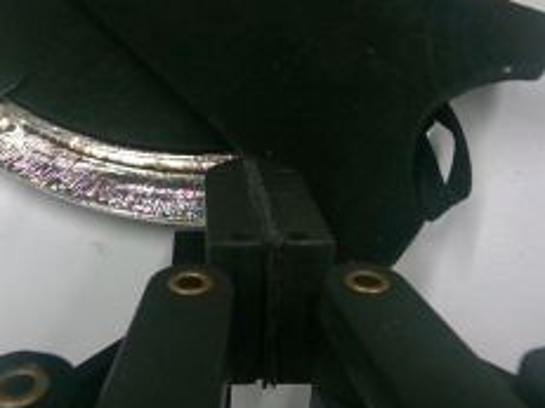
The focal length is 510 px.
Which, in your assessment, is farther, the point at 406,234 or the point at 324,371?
the point at 406,234

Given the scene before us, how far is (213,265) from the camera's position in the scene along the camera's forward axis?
78 millimetres

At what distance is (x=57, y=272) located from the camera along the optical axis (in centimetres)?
10.9

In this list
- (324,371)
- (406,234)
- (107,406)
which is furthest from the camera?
(406,234)

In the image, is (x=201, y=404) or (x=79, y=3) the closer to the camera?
(x=201, y=404)

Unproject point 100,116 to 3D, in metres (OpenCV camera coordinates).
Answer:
(-0.039, -0.020, 0.112)

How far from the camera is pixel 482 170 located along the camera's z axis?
121 millimetres

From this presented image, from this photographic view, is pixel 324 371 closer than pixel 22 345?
Yes

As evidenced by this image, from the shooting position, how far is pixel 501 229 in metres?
0.12

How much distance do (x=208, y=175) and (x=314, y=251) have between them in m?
0.03

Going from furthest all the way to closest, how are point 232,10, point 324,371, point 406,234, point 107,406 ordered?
point 232,10 → point 406,234 → point 324,371 → point 107,406

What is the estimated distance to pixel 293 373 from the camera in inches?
3.23

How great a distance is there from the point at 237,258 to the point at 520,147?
0.261ft

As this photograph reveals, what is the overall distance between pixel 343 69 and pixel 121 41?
0.05 m

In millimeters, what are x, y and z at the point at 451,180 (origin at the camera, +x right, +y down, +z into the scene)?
(37, -5, 111)

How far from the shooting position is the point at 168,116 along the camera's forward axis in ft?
0.37

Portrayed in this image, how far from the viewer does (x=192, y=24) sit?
125mm

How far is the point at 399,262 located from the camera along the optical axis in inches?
4.06

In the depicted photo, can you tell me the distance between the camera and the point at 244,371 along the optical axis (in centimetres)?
8.0

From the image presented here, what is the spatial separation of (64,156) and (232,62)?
0.142ft

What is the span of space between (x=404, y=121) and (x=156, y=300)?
0.07m

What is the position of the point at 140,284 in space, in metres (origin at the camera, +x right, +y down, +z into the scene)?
(-0.029, 0.017, 0.107)

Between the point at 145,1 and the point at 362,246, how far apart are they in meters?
0.08
